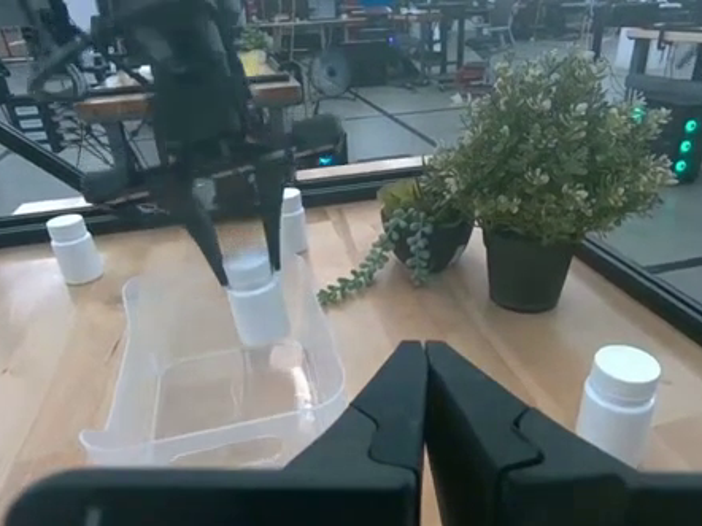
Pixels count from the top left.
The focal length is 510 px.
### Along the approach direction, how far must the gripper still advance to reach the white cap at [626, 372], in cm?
15.5 centimetres.

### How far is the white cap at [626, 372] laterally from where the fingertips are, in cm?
Right 13.5 centimetres.

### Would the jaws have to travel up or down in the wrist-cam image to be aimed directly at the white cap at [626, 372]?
Down.

